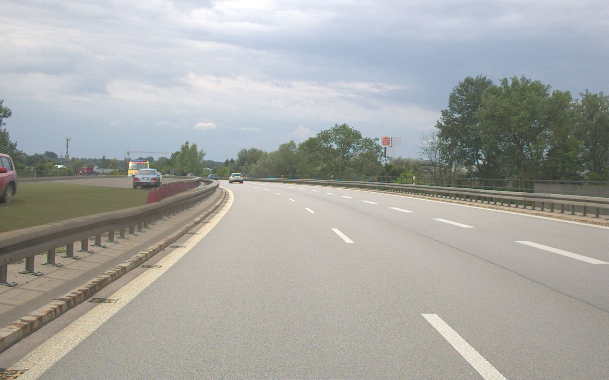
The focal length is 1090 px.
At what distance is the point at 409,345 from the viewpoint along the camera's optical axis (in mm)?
9337

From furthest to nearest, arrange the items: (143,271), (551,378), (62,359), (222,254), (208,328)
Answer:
1. (222,254)
2. (143,271)
3. (208,328)
4. (62,359)
5. (551,378)

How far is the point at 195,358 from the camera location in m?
8.65

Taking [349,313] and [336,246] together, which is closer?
[349,313]

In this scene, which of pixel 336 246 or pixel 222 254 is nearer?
pixel 222 254

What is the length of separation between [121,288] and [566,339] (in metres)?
6.33

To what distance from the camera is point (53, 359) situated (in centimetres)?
870

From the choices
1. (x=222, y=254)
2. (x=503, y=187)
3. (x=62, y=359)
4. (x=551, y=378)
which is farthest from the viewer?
(x=503, y=187)

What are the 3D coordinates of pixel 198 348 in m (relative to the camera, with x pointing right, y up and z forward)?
(-0.88, -1.37, 9.22)

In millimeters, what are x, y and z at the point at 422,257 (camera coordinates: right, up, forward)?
(2059, -1224, 18654)

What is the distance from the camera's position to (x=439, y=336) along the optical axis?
987 centimetres

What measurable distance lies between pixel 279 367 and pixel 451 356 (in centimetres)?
147

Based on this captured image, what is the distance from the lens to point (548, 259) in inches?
717

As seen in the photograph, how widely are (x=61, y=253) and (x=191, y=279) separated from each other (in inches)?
73.0

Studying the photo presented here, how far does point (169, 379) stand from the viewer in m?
7.86

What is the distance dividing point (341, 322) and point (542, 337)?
2035mm

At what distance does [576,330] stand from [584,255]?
9.11 meters

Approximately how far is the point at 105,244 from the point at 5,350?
1011cm

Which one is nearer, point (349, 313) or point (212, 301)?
point (349, 313)

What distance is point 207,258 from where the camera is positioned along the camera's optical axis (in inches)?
737

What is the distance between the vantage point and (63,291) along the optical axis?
12375mm

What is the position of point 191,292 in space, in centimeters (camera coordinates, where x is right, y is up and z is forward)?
(-138, -131, 1351)

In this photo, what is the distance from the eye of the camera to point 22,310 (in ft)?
34.5
